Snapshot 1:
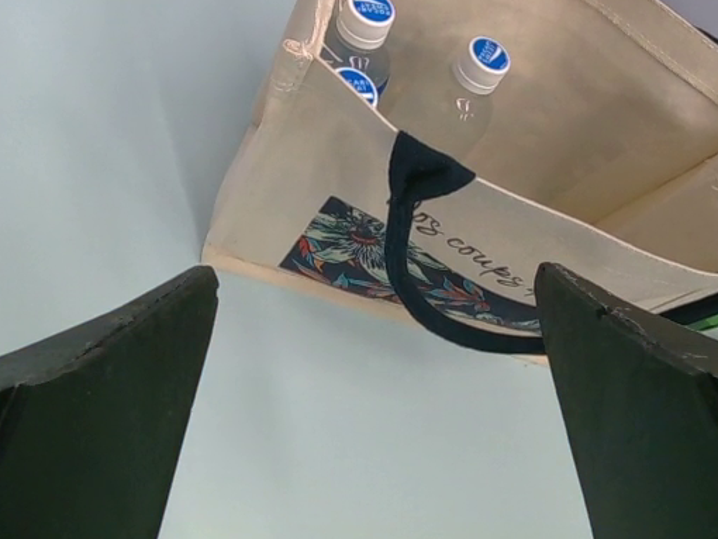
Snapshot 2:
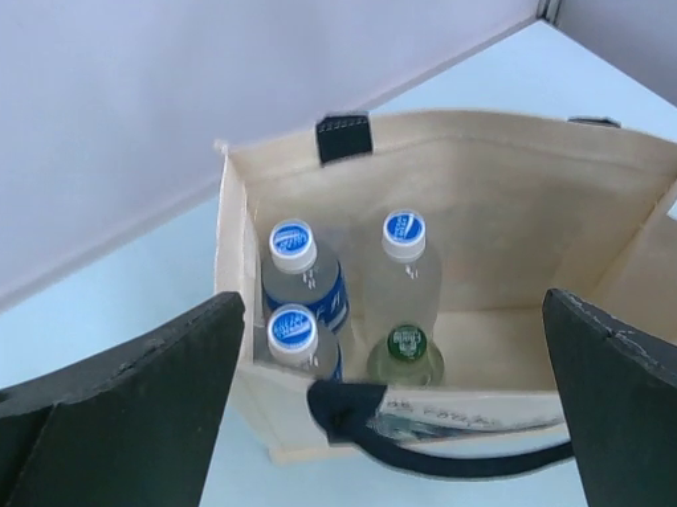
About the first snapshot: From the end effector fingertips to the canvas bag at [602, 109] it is 330 mm.
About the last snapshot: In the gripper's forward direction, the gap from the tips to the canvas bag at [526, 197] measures 214 mm.
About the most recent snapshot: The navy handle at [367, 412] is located 140 mm from the end effector's fingertips.
